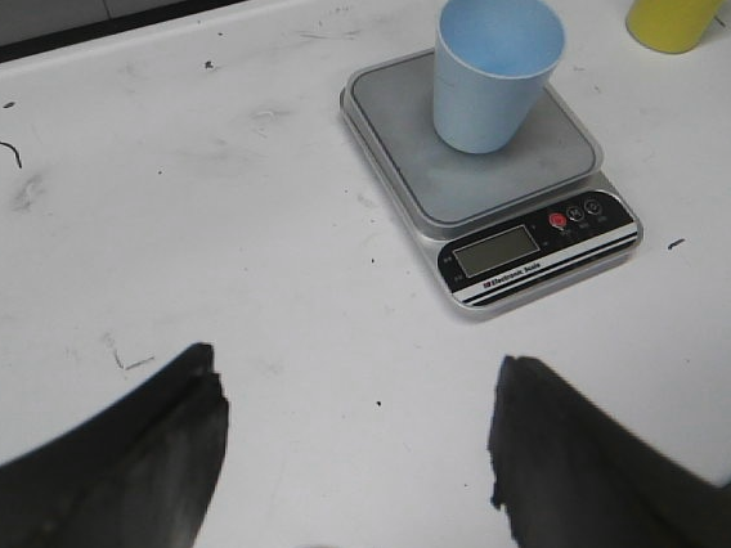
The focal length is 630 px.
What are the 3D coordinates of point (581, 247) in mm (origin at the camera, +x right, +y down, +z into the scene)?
(141, -17, 411)

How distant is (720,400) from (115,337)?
0.37 m

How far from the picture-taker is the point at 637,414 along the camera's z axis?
1.250 ft

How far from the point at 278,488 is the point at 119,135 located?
275 millimetres

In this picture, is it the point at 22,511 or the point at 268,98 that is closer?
the point at 22,511

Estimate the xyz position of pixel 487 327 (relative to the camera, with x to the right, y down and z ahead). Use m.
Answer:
(0.077, 0.034, 0.402)

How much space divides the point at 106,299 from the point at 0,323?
6.0cm

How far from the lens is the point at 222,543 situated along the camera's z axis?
335 mm

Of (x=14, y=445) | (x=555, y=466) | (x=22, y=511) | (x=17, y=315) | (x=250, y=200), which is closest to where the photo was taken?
(x=22, y=511)

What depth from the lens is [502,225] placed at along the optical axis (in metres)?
0.41

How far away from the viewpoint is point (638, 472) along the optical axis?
7.8 cm

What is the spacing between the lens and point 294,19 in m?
0.53

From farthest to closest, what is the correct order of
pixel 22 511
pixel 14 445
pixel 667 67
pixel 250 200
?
pixel 667 67 → pixel 250 200 → pixel 14 445 → pixel 22 511

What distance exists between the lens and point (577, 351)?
0.40 metres

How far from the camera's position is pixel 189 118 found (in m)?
0.47

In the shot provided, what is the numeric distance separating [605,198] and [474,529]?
0.763 ft

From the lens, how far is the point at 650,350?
0.40 meters

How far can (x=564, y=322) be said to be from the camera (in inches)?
16.04

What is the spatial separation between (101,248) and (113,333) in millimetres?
62

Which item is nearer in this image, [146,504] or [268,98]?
[146,504]

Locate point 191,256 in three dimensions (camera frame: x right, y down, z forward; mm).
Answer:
(-114, -11, 414)

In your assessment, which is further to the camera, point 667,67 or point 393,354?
point 667,67

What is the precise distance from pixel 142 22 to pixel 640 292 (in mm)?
437
